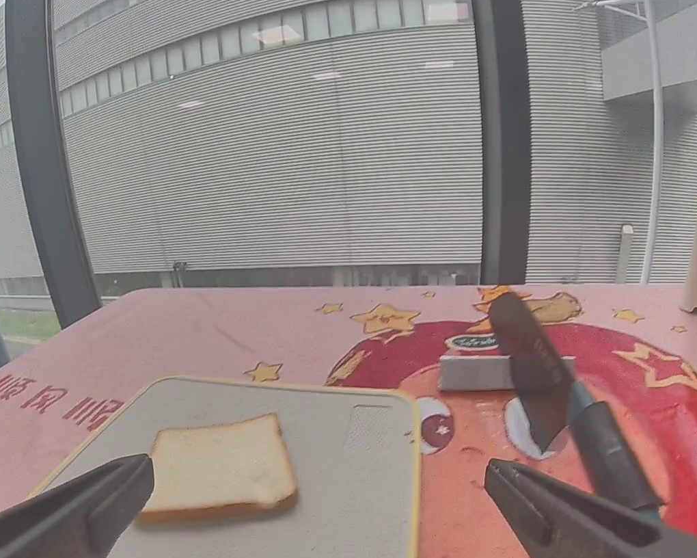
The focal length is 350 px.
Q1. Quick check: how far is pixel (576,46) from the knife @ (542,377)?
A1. Estimated: 875 mm.

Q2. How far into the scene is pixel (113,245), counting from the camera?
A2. It's roughly 1160 mm from the lens.

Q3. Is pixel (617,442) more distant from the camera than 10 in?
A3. No

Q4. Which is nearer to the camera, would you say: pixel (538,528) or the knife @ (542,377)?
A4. The nearer one is pixel (538,528).

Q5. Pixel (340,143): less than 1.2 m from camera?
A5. Yes

